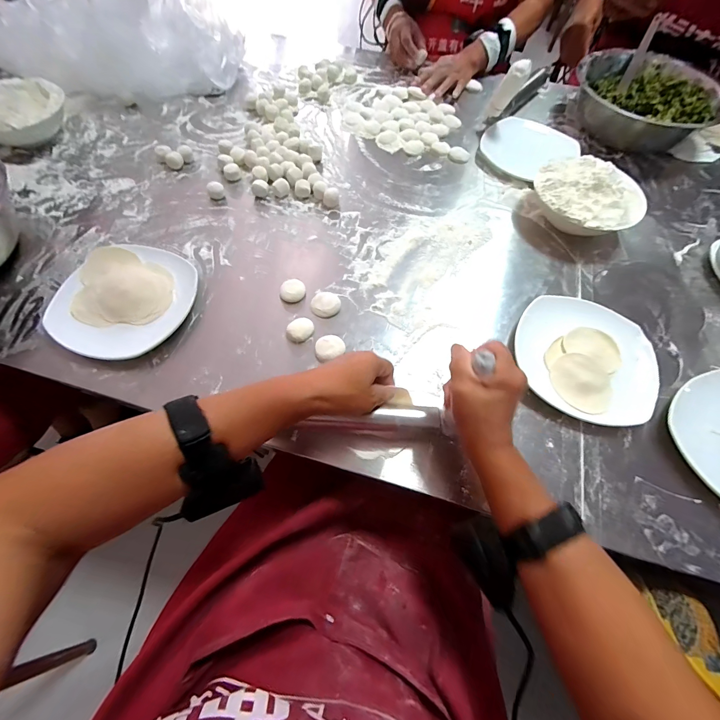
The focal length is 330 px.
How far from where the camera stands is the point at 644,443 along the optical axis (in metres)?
0.406

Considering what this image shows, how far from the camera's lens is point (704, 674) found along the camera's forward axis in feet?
1.096

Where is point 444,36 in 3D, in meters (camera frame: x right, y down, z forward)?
(0.211, -0.810, 0.834)

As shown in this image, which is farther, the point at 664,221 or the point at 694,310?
the point at 664,221

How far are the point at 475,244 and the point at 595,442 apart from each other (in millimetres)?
335

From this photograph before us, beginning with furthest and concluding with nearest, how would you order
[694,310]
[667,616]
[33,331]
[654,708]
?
[694,310]
[33,331]
[667,616]
[654,708]

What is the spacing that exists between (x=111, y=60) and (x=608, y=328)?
101.1cm

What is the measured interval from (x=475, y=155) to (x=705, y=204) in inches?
16.81

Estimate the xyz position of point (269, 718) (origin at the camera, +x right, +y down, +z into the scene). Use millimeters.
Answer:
(-59, 234, 217)

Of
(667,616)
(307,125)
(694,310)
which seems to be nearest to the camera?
(667,616)

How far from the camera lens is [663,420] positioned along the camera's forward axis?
0.410 meters

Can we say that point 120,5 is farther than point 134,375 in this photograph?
Yes

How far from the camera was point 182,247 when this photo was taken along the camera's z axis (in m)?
0.524

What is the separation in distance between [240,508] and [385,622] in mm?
227

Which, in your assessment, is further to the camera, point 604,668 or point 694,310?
point 694,310

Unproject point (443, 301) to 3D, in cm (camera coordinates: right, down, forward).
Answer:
(12.3, -8.6, 49.1)

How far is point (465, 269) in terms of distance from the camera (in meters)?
0.520

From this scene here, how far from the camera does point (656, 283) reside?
0.527 meters

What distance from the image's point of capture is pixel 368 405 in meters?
0.333

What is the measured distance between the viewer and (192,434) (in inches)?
9.78

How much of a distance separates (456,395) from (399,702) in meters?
0.262

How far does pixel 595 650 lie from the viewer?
9.39 inches

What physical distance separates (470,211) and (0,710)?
1.344 metres
